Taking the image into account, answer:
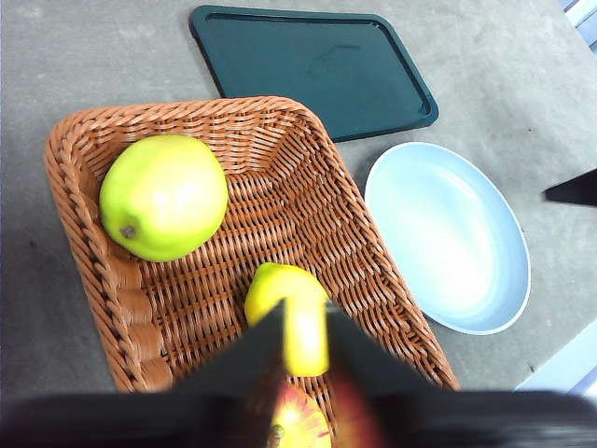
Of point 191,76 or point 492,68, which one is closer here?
point 191,76

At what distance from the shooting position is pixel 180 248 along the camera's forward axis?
10.00 inches

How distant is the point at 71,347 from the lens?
259mm

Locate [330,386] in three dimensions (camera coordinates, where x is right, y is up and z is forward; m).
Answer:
(0.019, -0.120, 0.315)

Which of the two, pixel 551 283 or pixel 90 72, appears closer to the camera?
pixel 90 72

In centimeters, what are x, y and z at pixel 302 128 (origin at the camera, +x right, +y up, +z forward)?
(-0.2, 7.8, 34.1)

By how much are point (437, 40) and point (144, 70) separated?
0.42 metres

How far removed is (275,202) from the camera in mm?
356

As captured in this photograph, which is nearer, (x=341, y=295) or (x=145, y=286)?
(x=145, y=286)

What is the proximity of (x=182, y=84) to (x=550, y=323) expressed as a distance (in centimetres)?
44.8

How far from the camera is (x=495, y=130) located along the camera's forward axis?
1.887 feet

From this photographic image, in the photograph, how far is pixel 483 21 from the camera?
2.285 ft

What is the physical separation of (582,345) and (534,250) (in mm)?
114

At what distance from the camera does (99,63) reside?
35.2cm

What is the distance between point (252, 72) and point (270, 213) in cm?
15.8

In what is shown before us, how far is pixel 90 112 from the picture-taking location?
0.26 m

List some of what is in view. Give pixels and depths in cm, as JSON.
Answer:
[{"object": "basket", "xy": [280, 121], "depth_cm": 34.0}, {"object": "lemon", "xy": [274, 285], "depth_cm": 26.8}]

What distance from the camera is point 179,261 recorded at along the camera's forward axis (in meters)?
0.30
